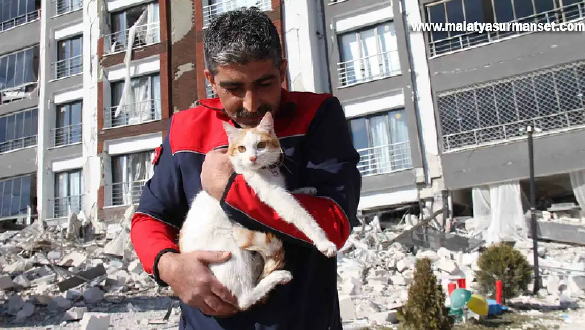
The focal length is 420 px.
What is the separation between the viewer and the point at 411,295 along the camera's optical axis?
6793 mm

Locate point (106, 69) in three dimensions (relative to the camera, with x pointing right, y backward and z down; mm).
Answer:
(-9463, -21625, -4832)

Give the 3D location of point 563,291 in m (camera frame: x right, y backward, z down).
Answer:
(6.10, -9.57, 2.85)

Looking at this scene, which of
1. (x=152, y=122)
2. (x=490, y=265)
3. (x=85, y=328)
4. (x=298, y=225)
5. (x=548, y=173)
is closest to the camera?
(x=298, y=225)

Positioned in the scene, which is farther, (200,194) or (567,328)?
(567,328)

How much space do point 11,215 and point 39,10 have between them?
11.4 meters

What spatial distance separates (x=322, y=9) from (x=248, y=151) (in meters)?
17.4

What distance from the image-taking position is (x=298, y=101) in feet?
6.66

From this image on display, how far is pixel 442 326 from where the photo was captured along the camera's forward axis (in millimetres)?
6605

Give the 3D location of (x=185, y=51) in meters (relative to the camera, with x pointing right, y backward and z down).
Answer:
(-5.21, -20.62, -5.50)

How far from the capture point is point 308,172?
1.88 m

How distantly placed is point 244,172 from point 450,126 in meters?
14.9

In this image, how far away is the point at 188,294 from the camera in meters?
1.71

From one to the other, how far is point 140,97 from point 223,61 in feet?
68.6

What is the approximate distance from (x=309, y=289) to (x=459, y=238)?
12.3 meters

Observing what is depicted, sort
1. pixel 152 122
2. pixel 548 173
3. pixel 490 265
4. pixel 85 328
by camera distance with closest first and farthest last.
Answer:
pixel 85 328 → pixel 490 265 → pixel 548 173 → pixel 152 122

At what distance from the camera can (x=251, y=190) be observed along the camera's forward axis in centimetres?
174

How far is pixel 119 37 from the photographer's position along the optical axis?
22.0m

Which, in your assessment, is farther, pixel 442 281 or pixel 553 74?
pixel 553 74

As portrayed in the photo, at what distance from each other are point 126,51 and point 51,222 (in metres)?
9.29

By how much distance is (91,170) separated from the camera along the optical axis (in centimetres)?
2089

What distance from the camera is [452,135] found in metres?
15.5

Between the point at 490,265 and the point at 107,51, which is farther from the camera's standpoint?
the point at 107,51
